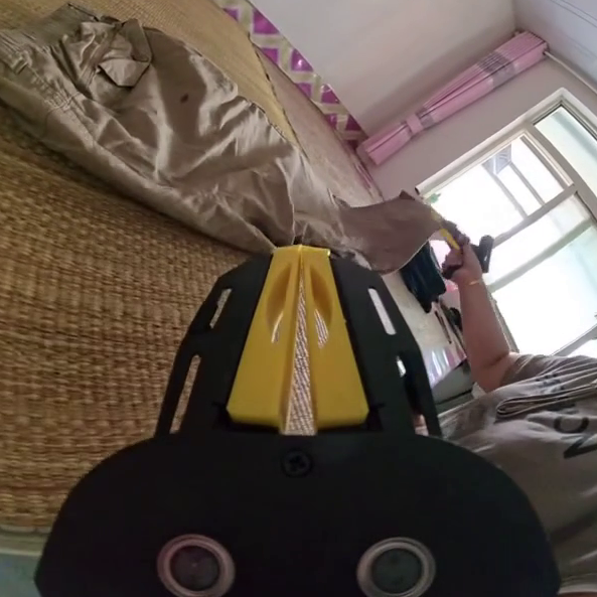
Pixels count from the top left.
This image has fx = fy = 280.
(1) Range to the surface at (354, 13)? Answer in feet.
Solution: Maybe 5.6 feet.
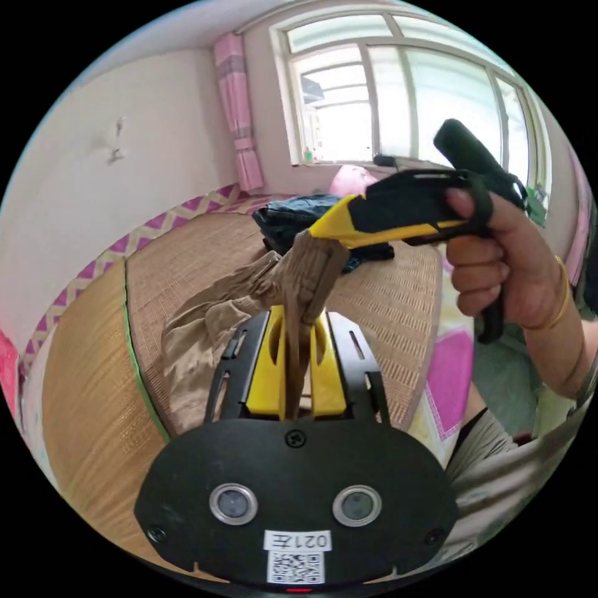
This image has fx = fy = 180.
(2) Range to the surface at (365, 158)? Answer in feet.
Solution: Maybe 5.0 feet.
